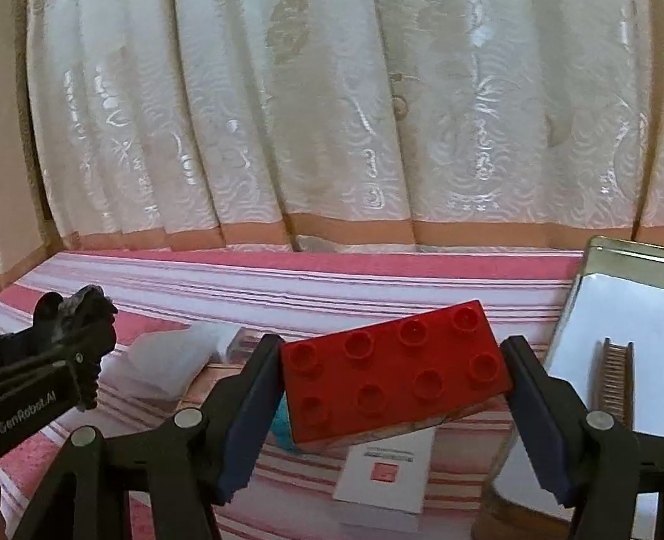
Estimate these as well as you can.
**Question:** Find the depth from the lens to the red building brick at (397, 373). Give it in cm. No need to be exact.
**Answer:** Looks like 10 cm.

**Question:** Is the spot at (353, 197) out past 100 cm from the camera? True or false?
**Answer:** False.

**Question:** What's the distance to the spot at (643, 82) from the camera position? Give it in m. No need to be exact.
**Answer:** It's about 0.27 m away.

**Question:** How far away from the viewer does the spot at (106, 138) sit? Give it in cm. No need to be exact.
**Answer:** That's 47 cm.

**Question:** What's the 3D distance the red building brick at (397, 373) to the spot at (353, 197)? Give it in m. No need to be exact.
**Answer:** Looks like 0.34 m.

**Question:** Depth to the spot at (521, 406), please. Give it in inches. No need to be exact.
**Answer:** Estimated at 3 in.

